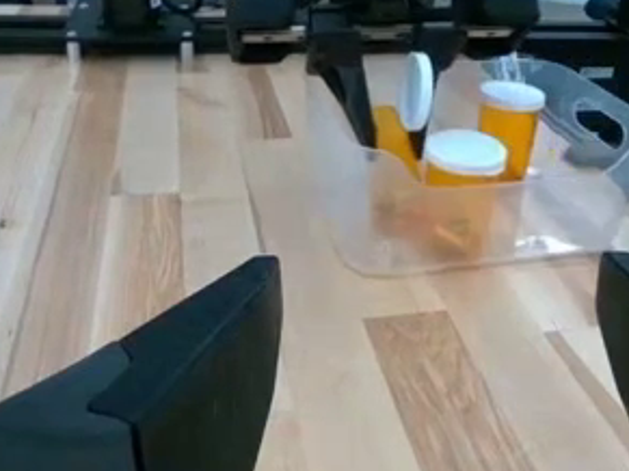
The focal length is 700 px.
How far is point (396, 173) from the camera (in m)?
0.37
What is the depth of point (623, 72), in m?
0.88
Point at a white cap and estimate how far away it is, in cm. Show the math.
Location: (467, 154)
Opposite edges: (424, 153), (506, 153)
Apparent size = 506 - 424 = 82 px
Actual size ≈ 4.7 cm
Depth = focal length · actual size / apparent size = 700 · 4.7 / 82 = 40.1 cm
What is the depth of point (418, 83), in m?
0.41
